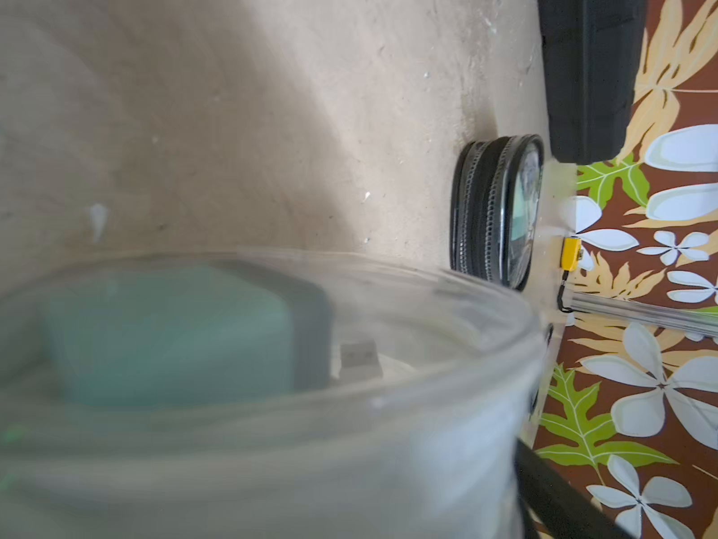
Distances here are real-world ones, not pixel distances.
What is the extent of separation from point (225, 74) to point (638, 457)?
36.40 inches

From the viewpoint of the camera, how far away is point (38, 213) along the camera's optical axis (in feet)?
0.198

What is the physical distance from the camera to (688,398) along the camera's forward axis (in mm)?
685

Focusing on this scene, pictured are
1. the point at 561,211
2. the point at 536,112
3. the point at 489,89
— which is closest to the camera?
the point at 489,89

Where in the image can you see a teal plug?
(168,335)

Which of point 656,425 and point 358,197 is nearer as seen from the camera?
point 358,197

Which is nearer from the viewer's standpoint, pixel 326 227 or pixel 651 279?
pixel 326 227

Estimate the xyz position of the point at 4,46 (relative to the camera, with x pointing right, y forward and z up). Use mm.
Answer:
(-70, 53, 41)

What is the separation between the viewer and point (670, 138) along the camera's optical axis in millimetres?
510

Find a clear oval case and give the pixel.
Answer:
[373,326]

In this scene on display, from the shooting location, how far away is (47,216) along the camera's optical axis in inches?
2.42

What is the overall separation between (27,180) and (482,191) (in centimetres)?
20.1

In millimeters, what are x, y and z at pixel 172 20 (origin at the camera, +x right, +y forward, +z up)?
(-49, 74, 61)

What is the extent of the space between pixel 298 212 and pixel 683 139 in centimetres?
66.7

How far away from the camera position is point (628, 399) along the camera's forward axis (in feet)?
2.369

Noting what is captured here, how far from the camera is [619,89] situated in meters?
0.315

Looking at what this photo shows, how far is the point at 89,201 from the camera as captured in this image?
0.067 meters

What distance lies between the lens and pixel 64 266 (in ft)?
0.213

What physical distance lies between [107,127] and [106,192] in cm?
1.4
